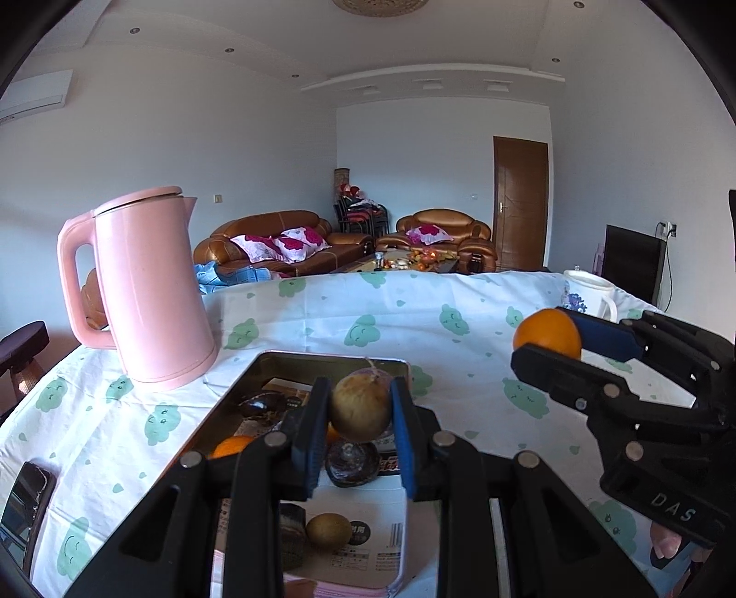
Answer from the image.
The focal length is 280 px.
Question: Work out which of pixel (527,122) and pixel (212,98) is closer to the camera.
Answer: pixel (212,98)

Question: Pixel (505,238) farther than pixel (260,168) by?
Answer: 0.91 metres

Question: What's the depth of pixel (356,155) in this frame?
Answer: 4.15 metres

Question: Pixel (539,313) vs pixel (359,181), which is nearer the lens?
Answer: pixel (539,313)

